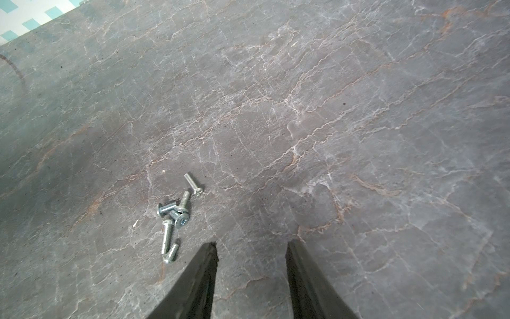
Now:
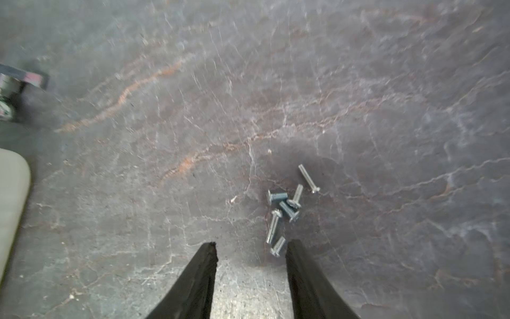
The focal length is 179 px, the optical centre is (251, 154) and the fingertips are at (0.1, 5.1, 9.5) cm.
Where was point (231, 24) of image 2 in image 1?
[132, 81]
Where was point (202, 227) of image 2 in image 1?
[108, 261]
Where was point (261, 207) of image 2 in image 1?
[159, 222]
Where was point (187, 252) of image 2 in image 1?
[93, 292]
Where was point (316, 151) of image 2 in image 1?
[199, 160]
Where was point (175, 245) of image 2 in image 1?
[82, 289]
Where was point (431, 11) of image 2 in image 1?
[265, 39]
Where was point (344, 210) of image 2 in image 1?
[224, 201]
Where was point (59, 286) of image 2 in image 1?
out of view
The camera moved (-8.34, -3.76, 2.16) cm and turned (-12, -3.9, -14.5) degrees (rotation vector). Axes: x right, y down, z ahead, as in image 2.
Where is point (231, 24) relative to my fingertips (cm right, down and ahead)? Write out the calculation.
Match in image 1: (132, 81)
Lens distortion: small
Corrected for the turn = (132, 81) rotated by (12, 3.9, 14.5) degrees = (163, 7)
Disparity in x = 163 - 231 = -68 px
Pixels from centre = 163 - 251 = -88 px
Depth = (focal length * move right - pixels from centre * move ahead) / disparity = (179 * (-8.34) - (-88) * 2.16) / (-68) = (-1492.86 - (-190.08)) / (-68) = -1302.78 / (-68) = 19.2 cm
Right of the camera ≈ -2.1 cm
Down from the camera ≈ -13.0 cm
From the fingertips = (right, down, depth) - fingertips = (-2.1, -13.0, 19.2) - (0.1, 5.1, 9.5) = (-2.2, -18.1, 9.7) cm
Would the fingertips close on that exact spot? no
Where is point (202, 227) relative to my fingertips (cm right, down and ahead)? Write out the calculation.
Match in image 1: (108, 261)
Lens distortion: small
Corrected for the turn = (108, 261) rotated by (12, 3.9, 14.5) degrees = (121, 180)
Disparity in x = 121 - 202 = -81 px
Pixels from centre = 121 - 251 = -130 px
Depth = (focal length * move right - pixels from centre * move ahead) / disparity = (179 * (-8.34) - (-130) * 2.16) / (-81) = (-1492.86 - (-280.8)) / (-81) = -1212.06 / (-81) = 15.0 cm
Right of the camera ≈ -4.0 cm
Down from the camera ≈ 5.7 cm
From the fingertips = (right, down, depth) - fingertips = (-4.0, 5.7, 15.0) - (0.1, 5.1, 9.5) = (-4.1, 0.6, 5.5) cm
Would the fingertips close on that exact spot? no
